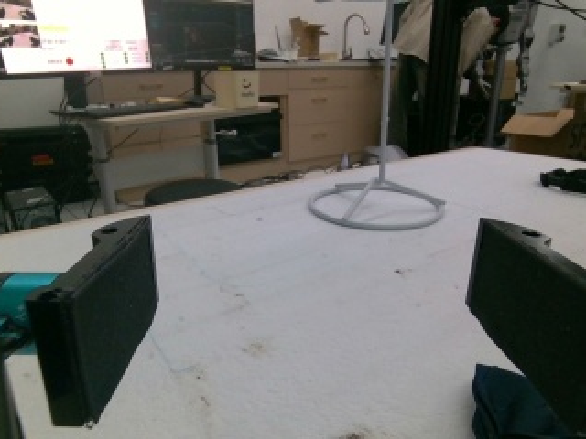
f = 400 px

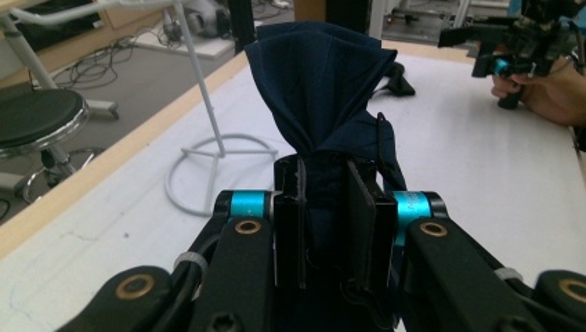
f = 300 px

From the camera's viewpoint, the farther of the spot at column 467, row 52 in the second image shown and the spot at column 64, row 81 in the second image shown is the spot at column 64, row 81 in the second image shown.
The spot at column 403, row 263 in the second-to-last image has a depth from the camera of 0.30 meters.
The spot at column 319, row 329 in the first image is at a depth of 0.22 meters.
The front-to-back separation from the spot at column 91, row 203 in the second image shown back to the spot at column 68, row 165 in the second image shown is 0.76 meters.
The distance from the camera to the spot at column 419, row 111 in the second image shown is 0.43 meters.
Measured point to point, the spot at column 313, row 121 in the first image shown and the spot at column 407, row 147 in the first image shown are 0.84 meters apart.
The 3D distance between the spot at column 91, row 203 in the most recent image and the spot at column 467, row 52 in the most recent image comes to 0.68 meters.
